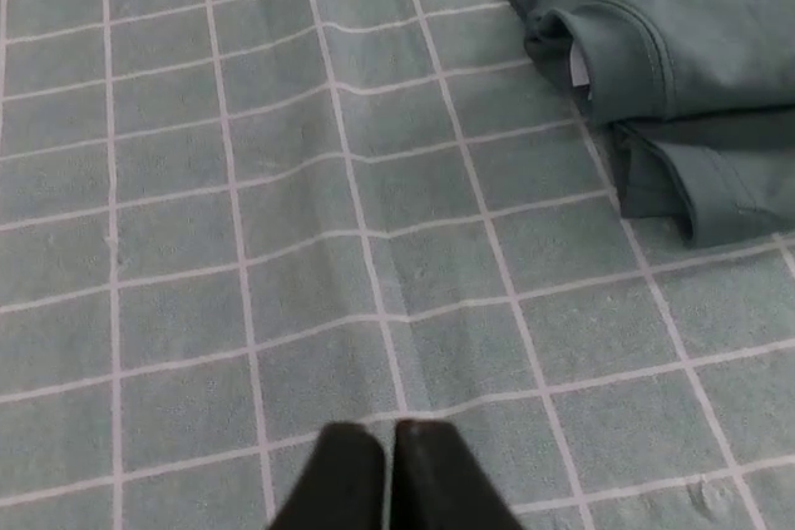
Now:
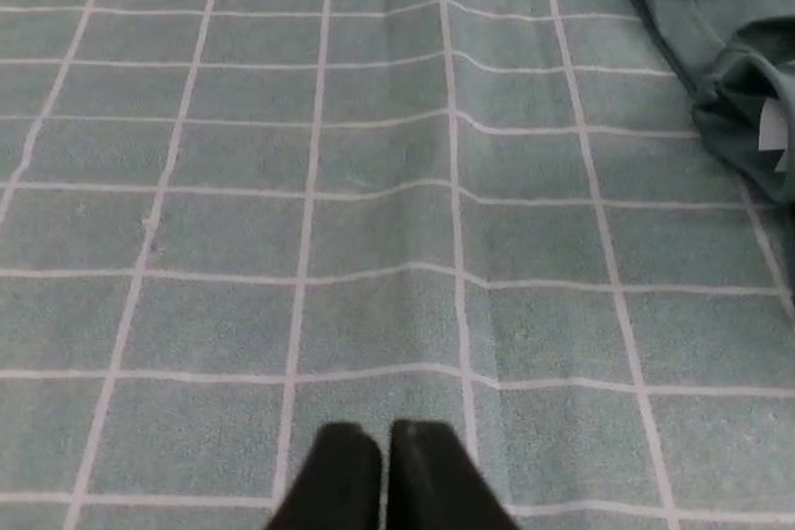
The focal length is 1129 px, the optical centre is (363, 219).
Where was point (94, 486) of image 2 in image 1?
[127, 466]
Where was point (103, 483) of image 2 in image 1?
[133, 462]
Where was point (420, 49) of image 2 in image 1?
[295, 25]
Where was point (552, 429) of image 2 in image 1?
[452, 345]
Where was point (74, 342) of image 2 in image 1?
[80, 356]
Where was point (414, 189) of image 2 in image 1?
[315, 165]
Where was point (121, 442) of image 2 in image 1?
[137, 428]
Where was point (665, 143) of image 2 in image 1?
[507, 73]
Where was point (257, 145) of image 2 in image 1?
[180, 148]
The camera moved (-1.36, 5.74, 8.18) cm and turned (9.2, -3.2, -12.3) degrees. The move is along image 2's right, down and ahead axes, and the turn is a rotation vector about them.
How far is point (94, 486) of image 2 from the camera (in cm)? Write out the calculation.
Match in image 1: (127, 466)
Lens distortion: small
Without the rotation = (127, 466) rotated by (-9.2, 3.2, 12.3) degrees = (114, 607)
Parallax in y = 607 - 486 = 121 px
Pixels from centre = 607 - 219 = 388 px
Depth = (focal length · move down - pixels from centre · move ahead) / parallax = (1129 · 5.74 - 388 · 8.18) / 121 = (6480.46 - 3173.84) / 121 = 3306.62 / 121 = 27.3 cm
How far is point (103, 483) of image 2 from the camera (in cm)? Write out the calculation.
Match in image 1: (133, 462)
Lens distortion: small
Without the rotation = (133, 462) rotated by (-9.2, 3.2, 12.3) degrees = (121, 604)
Parallax in y = 604 - 483 = 121 px
Pixels from centre = 604 - 219 = 385 px
Depth = (focal length · move down - pixels from centre · move ahead) / parallax = (1129 · 5.74 - 385 · 8.18) / 121 = (6480.46 - 3149.3) / 121 = 3331.16 / 121 = 27.5 cm
